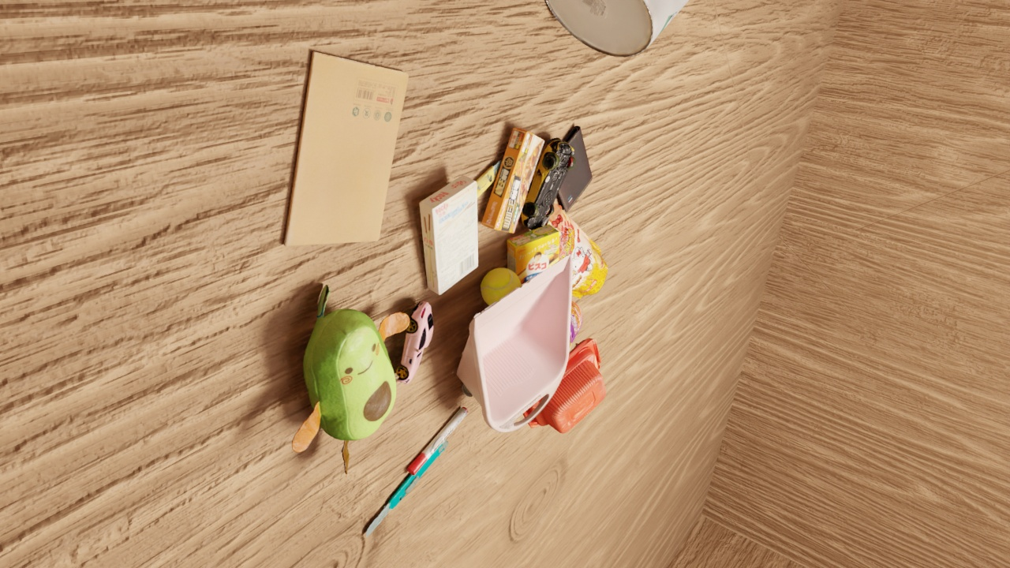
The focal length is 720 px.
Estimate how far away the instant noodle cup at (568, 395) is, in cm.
134.0
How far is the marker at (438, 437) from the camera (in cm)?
119.3
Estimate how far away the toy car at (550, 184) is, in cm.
117.6
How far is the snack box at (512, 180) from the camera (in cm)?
110.3
